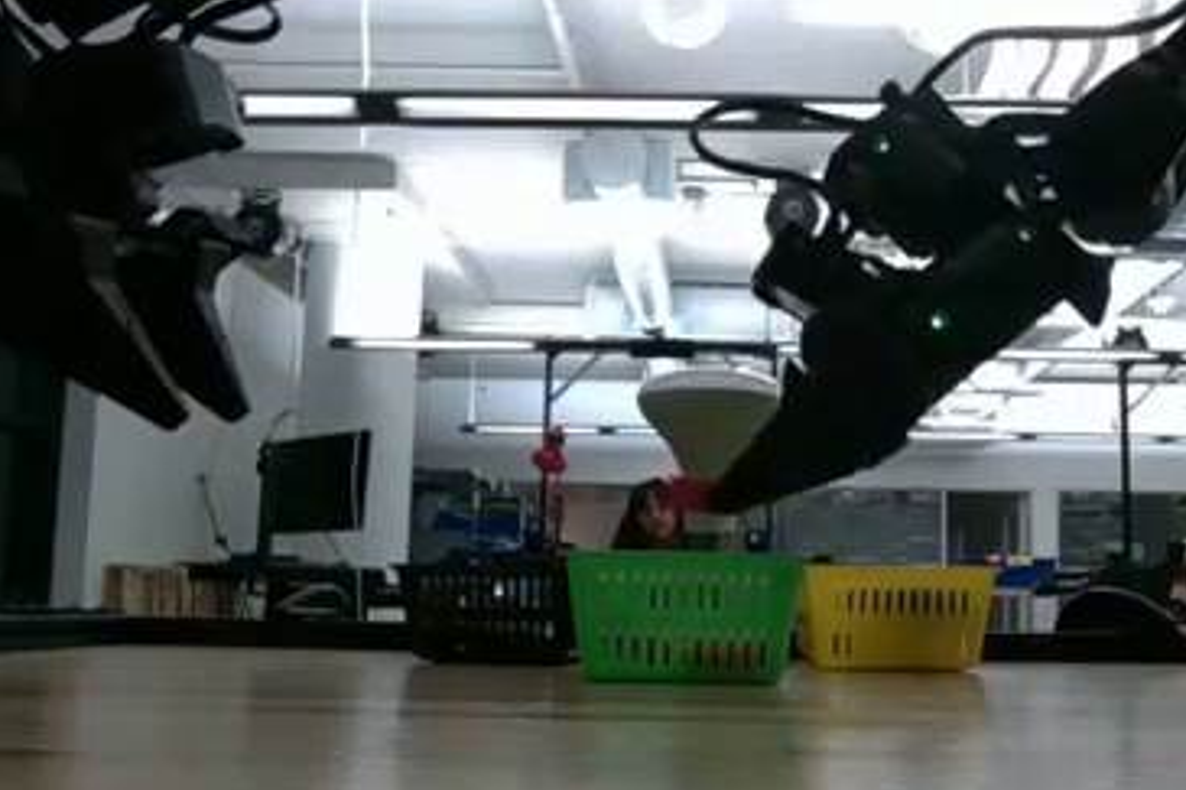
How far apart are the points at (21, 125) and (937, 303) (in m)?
0.376
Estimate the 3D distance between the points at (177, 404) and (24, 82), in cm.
12.8
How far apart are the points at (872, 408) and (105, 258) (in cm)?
29.4
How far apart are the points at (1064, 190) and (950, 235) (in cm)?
6.5
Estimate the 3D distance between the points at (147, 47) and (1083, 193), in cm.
39.0
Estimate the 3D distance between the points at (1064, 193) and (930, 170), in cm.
6.5
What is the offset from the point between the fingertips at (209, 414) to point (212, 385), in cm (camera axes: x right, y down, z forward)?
-0.8, -1.4, 2.0
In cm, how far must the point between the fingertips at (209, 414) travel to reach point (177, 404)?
2.6
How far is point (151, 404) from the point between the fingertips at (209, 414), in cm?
2.9
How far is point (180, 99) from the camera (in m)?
0.388
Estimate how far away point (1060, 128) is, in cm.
47.8
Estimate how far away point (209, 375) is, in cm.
44.5
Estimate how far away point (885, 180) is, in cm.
52.9
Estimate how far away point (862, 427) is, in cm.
48.3
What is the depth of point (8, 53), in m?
0.401
